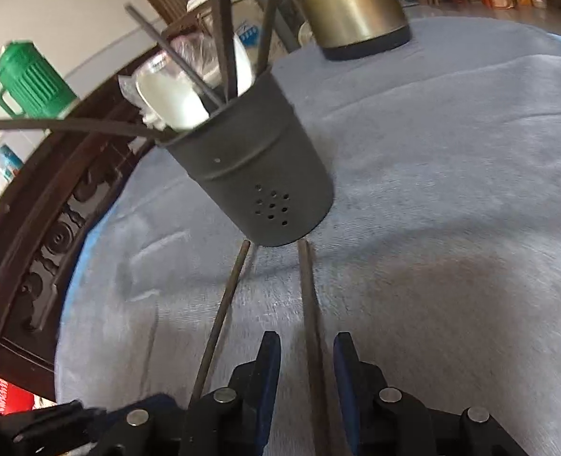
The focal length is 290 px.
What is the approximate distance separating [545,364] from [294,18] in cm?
323.7

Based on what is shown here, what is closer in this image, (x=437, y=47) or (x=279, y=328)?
(x=279, y=328)

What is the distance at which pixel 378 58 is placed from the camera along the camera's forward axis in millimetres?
342

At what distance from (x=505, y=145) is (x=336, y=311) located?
16.7 cm

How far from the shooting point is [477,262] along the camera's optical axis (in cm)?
12.2

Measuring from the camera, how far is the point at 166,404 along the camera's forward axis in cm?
14.6

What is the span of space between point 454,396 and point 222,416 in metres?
0.096

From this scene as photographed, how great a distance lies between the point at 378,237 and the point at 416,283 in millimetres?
38

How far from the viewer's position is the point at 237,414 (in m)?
0.069

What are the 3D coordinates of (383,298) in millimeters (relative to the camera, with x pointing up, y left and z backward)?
(-35, -52, -139)

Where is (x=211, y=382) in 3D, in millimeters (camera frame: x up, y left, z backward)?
(-93, 44, -157)

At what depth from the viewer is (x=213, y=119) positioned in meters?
0.133

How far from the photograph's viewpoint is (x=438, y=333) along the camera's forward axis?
0.371 ft

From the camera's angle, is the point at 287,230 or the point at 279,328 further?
the point at 287,230

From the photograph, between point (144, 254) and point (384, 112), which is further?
point (144, 254)

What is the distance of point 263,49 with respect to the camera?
0.137 meters

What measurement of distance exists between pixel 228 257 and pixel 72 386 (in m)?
0.252

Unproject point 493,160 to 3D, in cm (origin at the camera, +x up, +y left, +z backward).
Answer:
(5.1, -14.0, -15.4)

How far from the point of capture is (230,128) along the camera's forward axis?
5.47 inches

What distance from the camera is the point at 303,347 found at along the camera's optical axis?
14.4 centimetres

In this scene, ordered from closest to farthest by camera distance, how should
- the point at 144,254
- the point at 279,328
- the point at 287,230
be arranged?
the point at 279,328 → the point at 287,230 → the point at 144,254

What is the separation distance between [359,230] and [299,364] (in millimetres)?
87

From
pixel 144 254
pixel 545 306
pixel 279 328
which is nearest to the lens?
pixel 545 306
